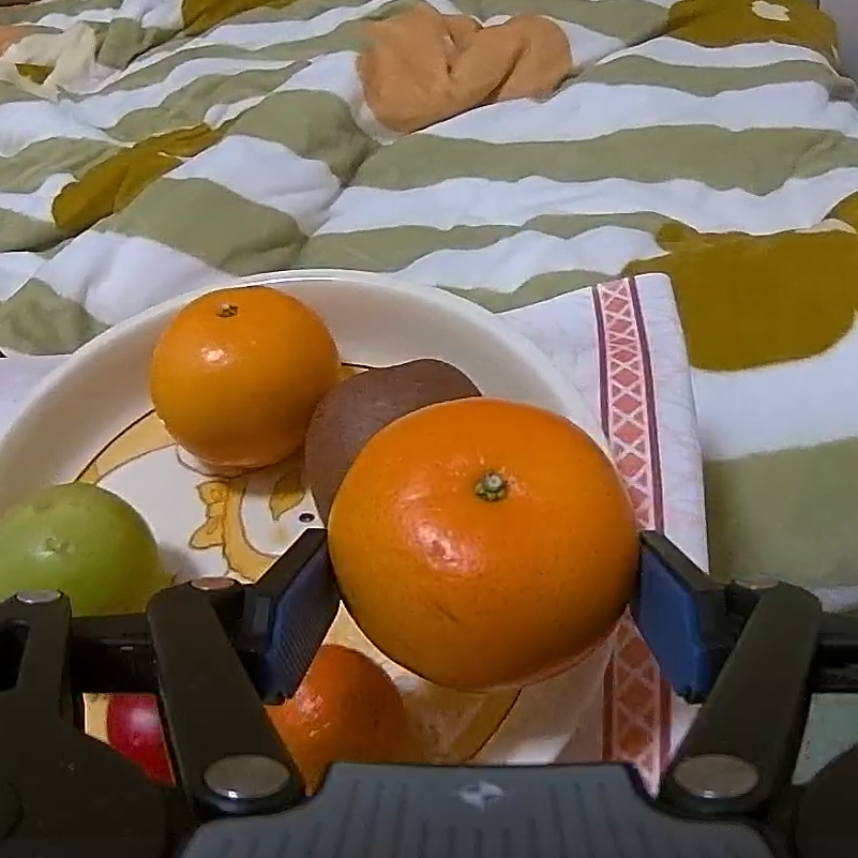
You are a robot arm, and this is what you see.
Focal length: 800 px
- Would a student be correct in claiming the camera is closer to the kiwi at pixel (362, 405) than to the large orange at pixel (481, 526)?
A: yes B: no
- B
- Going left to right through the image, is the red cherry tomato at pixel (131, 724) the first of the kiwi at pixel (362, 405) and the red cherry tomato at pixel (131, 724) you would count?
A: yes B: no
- A
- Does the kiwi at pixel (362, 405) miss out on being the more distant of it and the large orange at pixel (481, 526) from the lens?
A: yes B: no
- B
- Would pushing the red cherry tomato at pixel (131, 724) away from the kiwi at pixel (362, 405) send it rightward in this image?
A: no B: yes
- A
